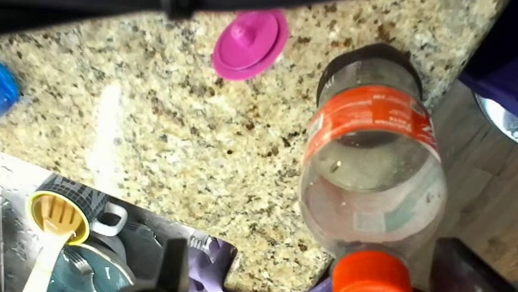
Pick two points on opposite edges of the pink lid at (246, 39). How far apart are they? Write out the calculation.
Physical size ≈ 3.6 cm
Endpoints: (229, 24), (272, 63)
Apparent size = √((272 - 229)² + (63 - 24)²) = 58 px
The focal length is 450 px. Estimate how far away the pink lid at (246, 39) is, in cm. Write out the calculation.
Distance from the camera = focal length × physical size / apparent size = 450 × 3.6 / 58 = 27.9 cm
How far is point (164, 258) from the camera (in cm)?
13.8
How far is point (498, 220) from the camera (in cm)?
145.8
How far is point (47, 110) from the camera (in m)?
0.440
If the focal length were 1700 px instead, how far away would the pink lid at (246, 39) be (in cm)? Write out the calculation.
Distance from the camera = focal length × physical size / apparent size = 1700 × 3.6 / 58 = 105.5 cm
